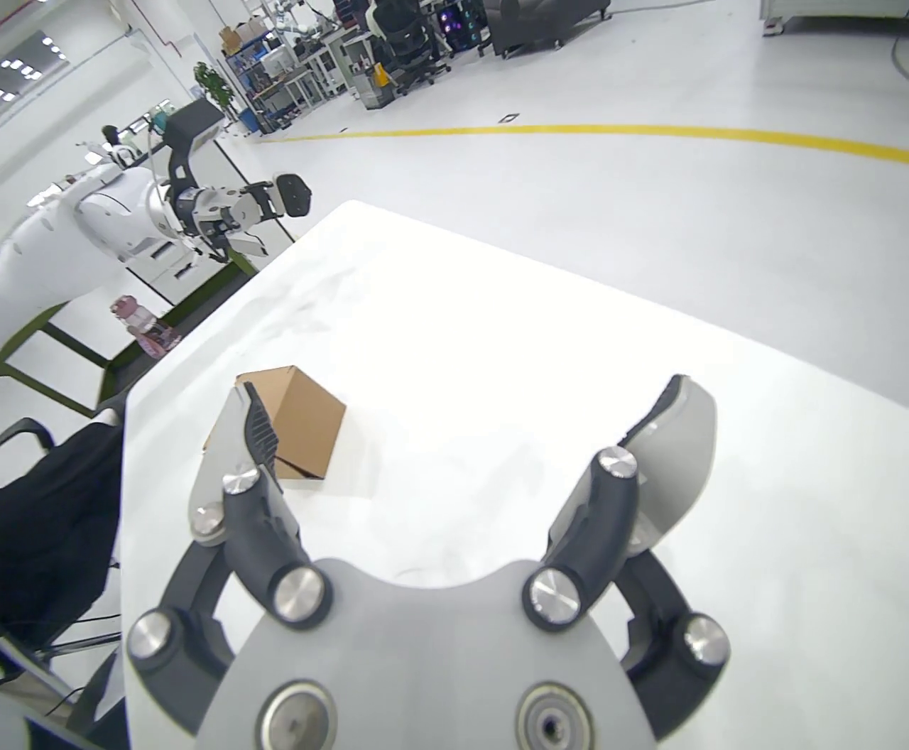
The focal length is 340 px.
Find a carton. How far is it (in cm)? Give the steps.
Location: (305, 419)
Endpoints: (277, 367), (326, 471)
Size in pixels = √((326 - 277)² + (471 - 367)²) = 115 px
Actual size ≈ 11.2 cm
Distance = focal length × actual size / size in pixels = 340 × 11.2 / 115 = 33.1 cm
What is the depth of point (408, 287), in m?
0.452
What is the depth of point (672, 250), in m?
1.109
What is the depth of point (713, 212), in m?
1.141
